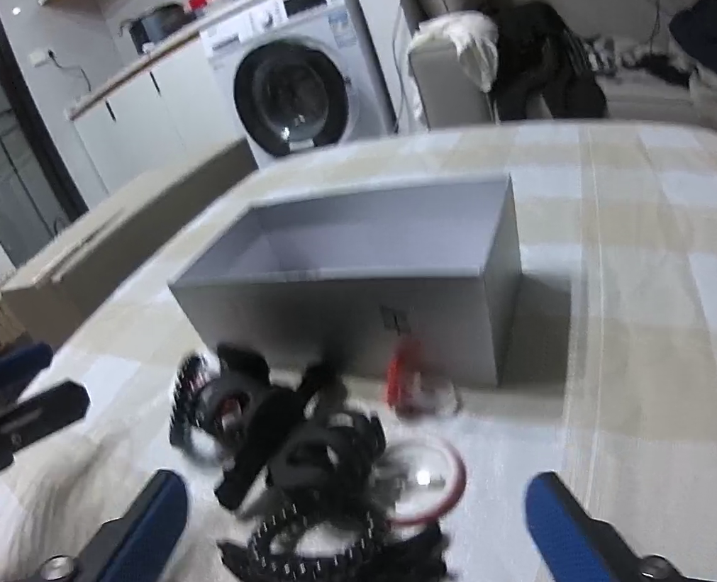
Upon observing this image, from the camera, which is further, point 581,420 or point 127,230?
point 127,230

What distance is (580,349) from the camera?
19.4 cm

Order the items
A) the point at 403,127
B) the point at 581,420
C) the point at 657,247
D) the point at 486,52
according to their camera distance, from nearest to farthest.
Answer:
the point at 581,420
the point at 657,247
the point at 486,52
the point at 403,127

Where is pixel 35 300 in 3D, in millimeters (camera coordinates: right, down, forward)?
(-463, -3, 503)

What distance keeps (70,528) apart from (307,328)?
0.614 ft

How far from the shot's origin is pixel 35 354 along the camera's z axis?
0.728ft

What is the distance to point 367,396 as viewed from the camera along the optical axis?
213 mm

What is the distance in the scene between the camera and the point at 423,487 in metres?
0.16

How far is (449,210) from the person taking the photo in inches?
9.98

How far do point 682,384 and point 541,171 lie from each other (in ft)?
0.89

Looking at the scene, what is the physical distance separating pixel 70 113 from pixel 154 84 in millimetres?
780

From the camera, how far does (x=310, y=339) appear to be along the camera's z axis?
22.2cm

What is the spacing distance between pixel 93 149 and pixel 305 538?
8.500 ft

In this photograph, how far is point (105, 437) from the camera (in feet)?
0.81

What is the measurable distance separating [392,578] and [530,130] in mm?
510

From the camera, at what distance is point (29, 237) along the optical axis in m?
1.90

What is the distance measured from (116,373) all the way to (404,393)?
24.5cm

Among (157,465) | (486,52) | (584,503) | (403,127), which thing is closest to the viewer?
(584,503)

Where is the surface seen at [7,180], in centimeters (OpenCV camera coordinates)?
(-186.1, -67.4, 173.2)

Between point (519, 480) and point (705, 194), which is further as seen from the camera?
point (705, 194)

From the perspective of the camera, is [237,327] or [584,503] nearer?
[584,503]

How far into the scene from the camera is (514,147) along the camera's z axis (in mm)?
444

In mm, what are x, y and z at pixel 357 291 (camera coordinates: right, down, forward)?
(0, 0, 189)
